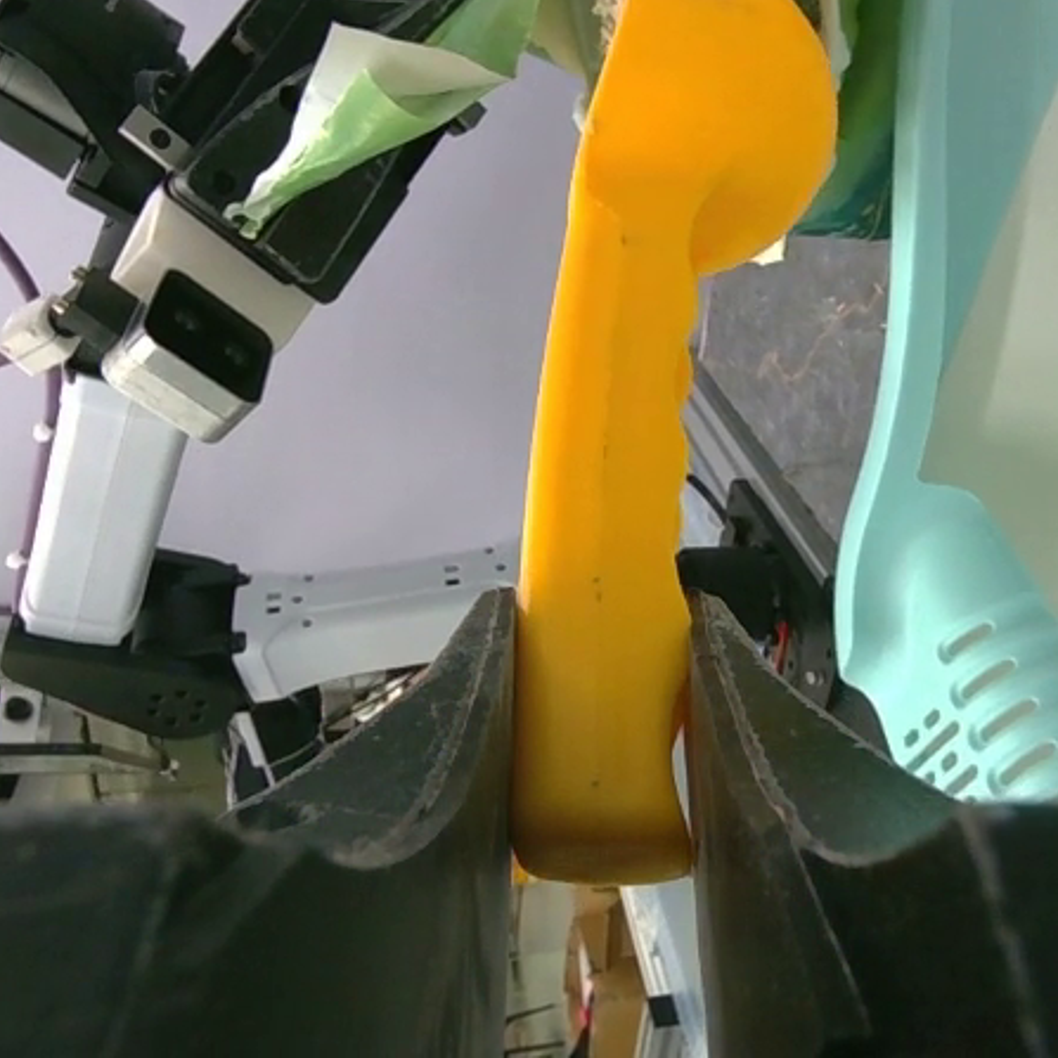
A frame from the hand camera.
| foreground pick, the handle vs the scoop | handle |
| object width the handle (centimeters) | 2.0 |
